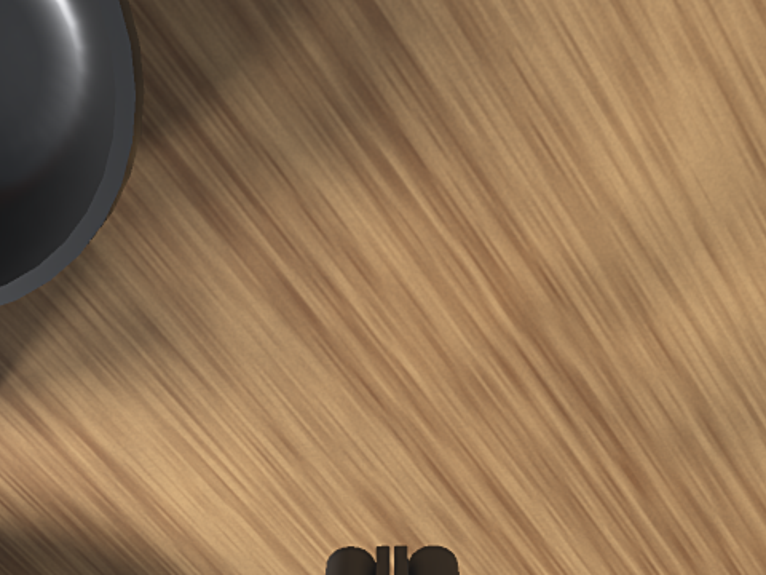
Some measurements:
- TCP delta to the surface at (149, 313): 0.052 m left / 0.036 m up / 0.038 m forward
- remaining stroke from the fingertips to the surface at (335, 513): 0.039 m
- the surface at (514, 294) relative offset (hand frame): 0.026 m right / 0.041 m up / 0.036 m forward
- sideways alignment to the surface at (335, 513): 0.013 m left
